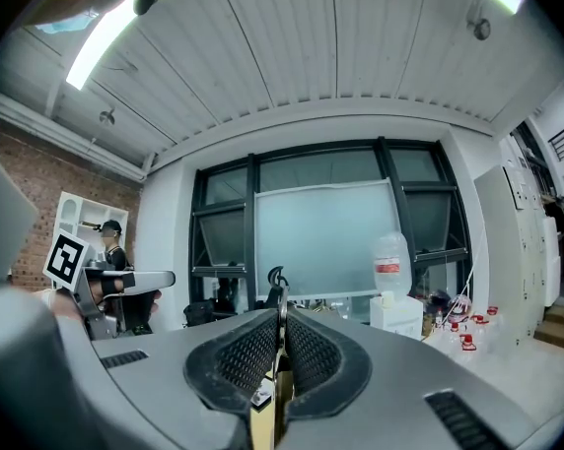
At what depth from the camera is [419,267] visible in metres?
1.13

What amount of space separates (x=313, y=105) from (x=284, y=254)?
167.0 cm

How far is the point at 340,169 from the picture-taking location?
1.70 m

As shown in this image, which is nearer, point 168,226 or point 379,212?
point 379,212

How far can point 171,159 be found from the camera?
183.5 centimetres

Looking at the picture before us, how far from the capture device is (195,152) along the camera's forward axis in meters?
1.78

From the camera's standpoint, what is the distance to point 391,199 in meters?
1.40

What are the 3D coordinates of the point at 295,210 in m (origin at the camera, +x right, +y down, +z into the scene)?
(0.148, -0.166, 1.658)

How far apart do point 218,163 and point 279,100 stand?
1163mm

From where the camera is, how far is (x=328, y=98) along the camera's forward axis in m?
1.34

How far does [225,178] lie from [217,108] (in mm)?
950

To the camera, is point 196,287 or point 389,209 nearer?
point 389,209

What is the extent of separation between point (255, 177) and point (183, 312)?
1885mm

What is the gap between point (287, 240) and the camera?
160.9cm

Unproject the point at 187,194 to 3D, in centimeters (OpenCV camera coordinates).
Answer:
(-130.0, -43.7, 187.4)

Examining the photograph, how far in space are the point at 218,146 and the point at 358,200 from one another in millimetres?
1780

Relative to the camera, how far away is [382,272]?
33.66 inches

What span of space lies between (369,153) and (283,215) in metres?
1.36

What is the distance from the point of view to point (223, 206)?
1.79 m

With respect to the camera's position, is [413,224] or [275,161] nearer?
[413,224]

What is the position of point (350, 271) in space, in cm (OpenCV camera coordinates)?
(70.0, 46.9, 139.3)
